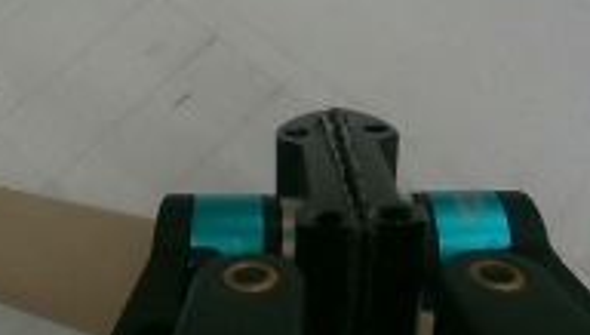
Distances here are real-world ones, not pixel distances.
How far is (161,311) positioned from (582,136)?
0.101 meters

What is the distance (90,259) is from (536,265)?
0.064 m

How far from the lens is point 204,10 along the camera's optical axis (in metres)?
0.151

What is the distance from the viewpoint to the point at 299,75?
14.4 centimetres

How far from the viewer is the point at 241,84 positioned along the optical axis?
143 millimetres

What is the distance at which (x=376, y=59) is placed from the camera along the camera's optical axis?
14.6cm

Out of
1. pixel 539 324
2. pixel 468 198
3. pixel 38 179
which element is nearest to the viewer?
pixel 539 324

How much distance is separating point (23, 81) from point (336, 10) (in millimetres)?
71

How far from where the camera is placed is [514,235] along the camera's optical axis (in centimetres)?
8.3

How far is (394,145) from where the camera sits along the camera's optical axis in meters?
0.100

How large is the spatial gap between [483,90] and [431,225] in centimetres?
6.9

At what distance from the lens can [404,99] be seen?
142 mm

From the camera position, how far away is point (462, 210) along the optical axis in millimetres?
85

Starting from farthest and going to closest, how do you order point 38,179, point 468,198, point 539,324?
point 38,179, point 468,198, point 539,324

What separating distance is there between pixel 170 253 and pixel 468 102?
0.083m

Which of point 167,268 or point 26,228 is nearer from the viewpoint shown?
point 167,268

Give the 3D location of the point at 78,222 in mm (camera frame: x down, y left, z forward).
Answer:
(9, 35, 106)

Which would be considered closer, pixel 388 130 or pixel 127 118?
pixel 388 130

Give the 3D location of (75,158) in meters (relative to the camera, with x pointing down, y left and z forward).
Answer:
(-0.002, 0.045, 0.135)

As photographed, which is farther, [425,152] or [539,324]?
[425,152]

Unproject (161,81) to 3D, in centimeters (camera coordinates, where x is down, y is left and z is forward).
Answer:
(-1.9, 2.9, 14.3)

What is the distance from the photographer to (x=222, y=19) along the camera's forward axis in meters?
0.150
